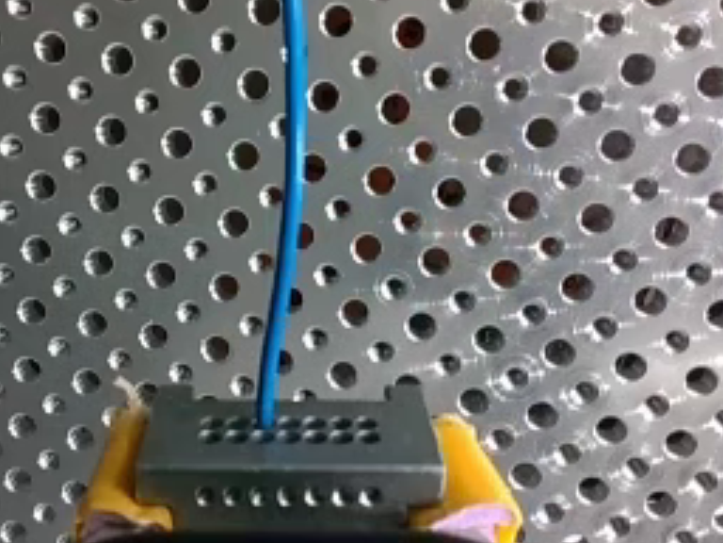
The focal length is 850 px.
1. Please determine how far apart the point at 563,222 and the point at 227,97 are. Give it in cm. Just the number.
10.1
2. Please compute the straight-line distance between the point at 114,49 and the point at 509,111. Give it in cm. Just the number.
11.3
3. How far is it from the point at 26,343 over to the point at 125,340 (cm)? Just the number.
3.3
4. What distance separates the point at 557,417 from the camera (cm)? Just the number.
26.0
5. What is the depth value of the point at 125,340 (cm)? Just the number.
26.1
6. How far off is the point at 114,49 from whoever took this picture (cm)? Just the number.
24.4
